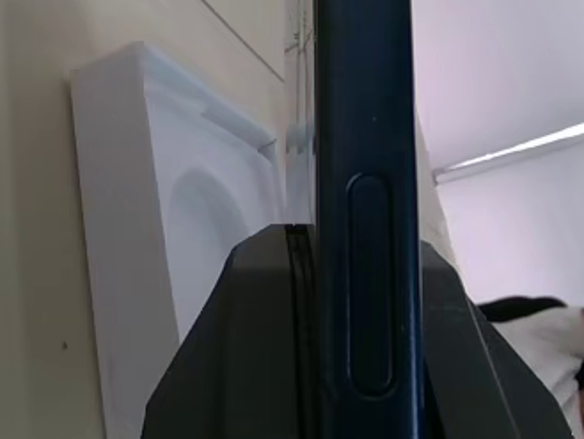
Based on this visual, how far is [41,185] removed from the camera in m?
0.186

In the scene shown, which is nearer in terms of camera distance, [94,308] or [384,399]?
[384,399]

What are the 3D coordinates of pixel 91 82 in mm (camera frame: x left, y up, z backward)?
(58, 40, -201)

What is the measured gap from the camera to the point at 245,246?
8.4 cm

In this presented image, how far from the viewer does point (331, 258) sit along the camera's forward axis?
0.205 ft

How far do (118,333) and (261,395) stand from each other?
0.124 metres

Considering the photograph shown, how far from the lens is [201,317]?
0.074 metres

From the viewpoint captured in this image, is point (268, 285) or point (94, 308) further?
point (94, 308)

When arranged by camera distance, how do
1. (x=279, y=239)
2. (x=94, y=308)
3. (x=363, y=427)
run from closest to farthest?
1. (x=363, y=427)
2. (x=279, y=239)
3. (x=94, y=308)

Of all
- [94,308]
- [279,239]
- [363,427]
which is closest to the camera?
[363,427]

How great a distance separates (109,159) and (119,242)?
2.5cm

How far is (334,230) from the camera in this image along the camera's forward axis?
0.063 m

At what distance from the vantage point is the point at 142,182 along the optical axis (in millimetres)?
187

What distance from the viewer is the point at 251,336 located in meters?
0.069

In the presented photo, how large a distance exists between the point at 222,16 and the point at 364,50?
0.982 feet

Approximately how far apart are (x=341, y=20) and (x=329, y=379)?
0.033 meters

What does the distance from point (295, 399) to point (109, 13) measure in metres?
0.214

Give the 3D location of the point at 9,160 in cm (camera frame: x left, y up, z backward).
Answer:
(7.2, 1.5, -17.7)

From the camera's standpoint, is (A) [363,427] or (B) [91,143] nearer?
(A) [363,427]

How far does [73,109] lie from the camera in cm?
20.1

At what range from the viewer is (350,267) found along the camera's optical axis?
2.44 inches

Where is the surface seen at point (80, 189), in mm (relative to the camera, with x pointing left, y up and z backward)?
(61, 9, -201)
